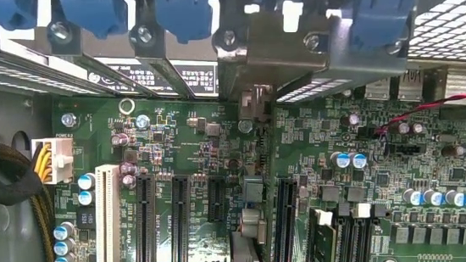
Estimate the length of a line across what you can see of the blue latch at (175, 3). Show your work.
Actual size ≈ 1.1 cm
Opposite edges: (155, 3), (208, 3)
Apparent size = 208 − 155 = 53 px
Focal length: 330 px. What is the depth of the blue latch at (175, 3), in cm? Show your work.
Distance from the camera = focal length × actual size / apparent size = 330 × 1.1 / 53 = 6.8 cm
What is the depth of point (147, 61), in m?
0.088
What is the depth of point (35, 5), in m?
0.074
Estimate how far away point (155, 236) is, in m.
0.196
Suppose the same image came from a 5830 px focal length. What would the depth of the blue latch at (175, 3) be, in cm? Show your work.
Distance from the camera = focal length × actual size / apparent size = 5830 × 1.1 / 53 = 121.0 cm
